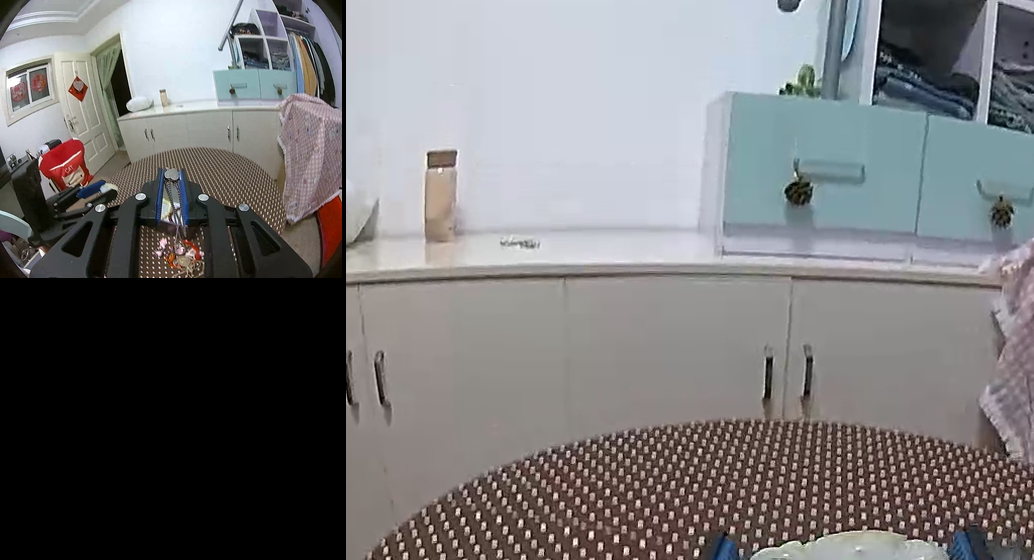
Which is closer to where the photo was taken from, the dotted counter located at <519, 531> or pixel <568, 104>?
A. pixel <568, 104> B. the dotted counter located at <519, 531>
B

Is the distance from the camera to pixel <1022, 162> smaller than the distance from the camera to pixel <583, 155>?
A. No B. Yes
B

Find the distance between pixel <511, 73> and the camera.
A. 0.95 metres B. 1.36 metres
B

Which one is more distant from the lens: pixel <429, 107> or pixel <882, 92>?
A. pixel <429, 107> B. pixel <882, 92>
A

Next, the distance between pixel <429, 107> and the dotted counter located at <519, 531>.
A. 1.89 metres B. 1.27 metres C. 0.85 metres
B

